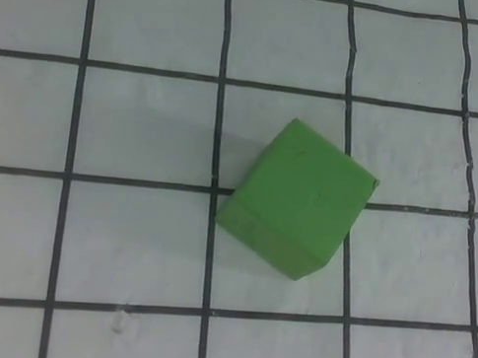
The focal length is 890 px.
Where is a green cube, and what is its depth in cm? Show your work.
Location: (288, 213)
Opposite edges: (259, 254), (338, 149)
Apparent size = sqrt((338 - 259)^2 + (254 - 149)^2) = 131 px
Physical size: about 4.4 cm
Depth = focal length * physical size / apparent size = 890 * 4.4 / 131 = 29.9 cm
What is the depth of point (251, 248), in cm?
30.1
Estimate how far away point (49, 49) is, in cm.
30.7
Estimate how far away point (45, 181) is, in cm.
29.0
